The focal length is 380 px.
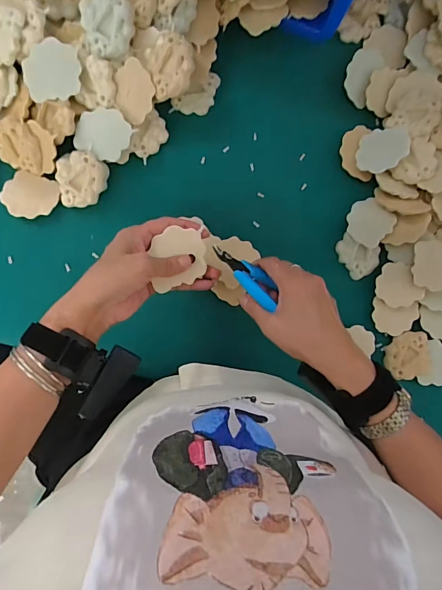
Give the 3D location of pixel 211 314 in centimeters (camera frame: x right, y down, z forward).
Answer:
(-1.2, 2.4, 47.4)

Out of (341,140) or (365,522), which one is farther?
(341,140)

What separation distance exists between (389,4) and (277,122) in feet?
0.700

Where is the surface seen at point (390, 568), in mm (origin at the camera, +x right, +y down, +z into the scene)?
(72, 116, 161)

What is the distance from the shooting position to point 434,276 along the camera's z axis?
0.473 metres

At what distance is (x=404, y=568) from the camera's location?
16.2 centimetres

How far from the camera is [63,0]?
1.373ft

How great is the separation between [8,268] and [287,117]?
1.299 ft

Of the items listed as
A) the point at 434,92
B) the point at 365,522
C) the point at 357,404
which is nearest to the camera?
the point at 365,522

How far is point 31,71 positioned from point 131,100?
10.9 centimetres

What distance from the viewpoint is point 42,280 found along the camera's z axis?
18.56 inches

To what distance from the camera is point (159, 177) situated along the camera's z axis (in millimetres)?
483

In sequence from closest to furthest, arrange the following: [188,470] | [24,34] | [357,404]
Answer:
[188,470]
[357,404]
[24,34]

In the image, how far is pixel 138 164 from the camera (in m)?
0.476

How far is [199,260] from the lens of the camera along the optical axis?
382mm

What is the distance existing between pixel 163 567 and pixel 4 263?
0.417m

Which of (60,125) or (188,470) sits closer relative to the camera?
(188,470)

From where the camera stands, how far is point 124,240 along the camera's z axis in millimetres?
354

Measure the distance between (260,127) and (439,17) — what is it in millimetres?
262

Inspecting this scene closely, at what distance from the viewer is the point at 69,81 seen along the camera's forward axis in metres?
0.423

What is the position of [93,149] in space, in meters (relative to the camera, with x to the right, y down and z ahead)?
(-0.151, -0.173, 0.451)

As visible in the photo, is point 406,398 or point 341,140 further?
point 341,140

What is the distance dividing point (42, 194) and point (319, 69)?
379 mm
